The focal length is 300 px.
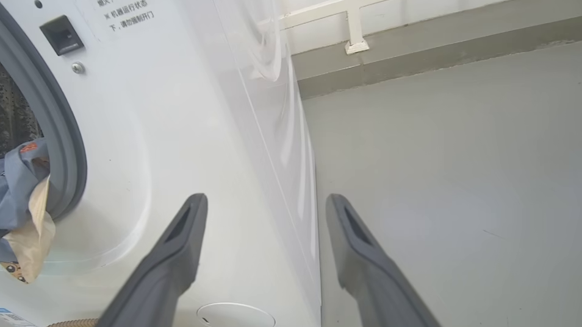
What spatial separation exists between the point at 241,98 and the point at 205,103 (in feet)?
0.11

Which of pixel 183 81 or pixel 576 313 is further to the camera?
pixel 576 313

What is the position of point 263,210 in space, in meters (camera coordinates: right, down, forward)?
(-0.022, 0.039, 0.245)

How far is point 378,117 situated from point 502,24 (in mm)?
449

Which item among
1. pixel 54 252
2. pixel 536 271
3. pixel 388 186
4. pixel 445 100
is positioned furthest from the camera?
pixel 445 100

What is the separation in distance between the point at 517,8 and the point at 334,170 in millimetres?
752

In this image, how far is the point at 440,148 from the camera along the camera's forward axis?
669 mm

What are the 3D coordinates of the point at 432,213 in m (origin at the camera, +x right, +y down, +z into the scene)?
(0.248, 0.088, 0.558)

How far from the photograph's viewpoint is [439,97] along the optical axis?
2.624ft

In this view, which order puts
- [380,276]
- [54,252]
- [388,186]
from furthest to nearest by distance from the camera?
[388,186]
[54,252]
[380,276]

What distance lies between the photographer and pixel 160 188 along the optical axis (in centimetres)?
23.3

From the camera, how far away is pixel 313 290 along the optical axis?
0.37 metres

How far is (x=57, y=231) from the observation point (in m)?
0.32

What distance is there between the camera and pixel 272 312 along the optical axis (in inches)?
14.26

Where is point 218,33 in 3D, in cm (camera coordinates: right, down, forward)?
(-4.5, -8.1, 18.0)

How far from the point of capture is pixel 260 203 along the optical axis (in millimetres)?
240

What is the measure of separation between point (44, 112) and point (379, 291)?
0.26 m

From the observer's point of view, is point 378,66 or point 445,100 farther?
point 378,66

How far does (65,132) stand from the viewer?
0.728 ft

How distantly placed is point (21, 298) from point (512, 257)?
0.73 m

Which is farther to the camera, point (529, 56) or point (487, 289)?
point (529, 56)

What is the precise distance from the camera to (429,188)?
0.60 meters

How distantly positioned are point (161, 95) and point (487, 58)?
3.135ft
